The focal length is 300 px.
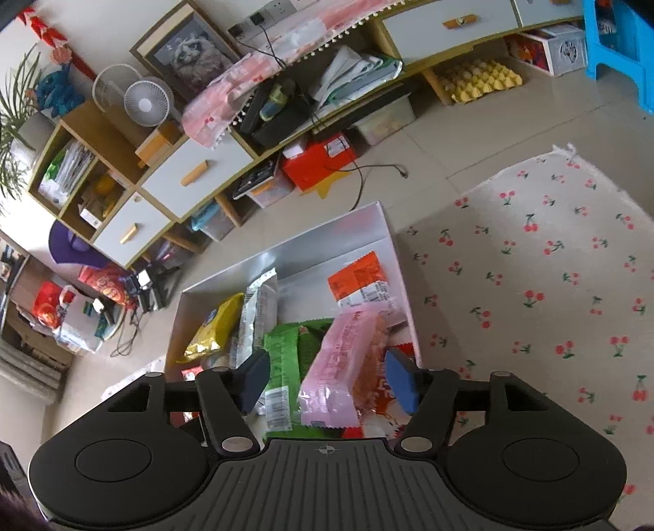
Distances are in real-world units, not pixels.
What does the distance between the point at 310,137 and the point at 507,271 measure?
857 millimetres

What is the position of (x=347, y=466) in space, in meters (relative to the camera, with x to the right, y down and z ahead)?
(0.004, 0.036, 0.051)

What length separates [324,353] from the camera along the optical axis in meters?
0.19

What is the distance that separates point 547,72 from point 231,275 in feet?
3.98

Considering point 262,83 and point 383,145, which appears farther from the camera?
point 383,145

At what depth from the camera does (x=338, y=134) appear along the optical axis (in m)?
0.87

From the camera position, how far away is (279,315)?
0.29 meters

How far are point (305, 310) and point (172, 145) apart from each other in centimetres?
81.4

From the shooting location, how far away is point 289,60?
0.66 m

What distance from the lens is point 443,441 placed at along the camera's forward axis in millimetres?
58

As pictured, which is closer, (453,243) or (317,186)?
(453,243)

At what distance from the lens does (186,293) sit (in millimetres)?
324

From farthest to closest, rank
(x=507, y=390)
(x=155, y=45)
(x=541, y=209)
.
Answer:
1. (x=155, y=45)
2. (x=541, y=209)
3. (x=507, y=390)

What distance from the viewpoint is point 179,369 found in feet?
0.93

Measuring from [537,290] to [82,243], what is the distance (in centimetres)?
145.6

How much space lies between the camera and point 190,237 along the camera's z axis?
1.14m

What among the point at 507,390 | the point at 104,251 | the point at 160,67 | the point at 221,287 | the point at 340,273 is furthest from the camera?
the point at 104,251

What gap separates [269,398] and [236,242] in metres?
0.94

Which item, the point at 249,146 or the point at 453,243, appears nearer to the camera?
the point at 453,243

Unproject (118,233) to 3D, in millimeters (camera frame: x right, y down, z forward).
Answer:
(-804, -184, 963)

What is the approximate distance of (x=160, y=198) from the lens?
903mm

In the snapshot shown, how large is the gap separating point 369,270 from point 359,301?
31 mm

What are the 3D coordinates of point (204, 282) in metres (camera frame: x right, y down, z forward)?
(-0.136, 0.001, 0.315)
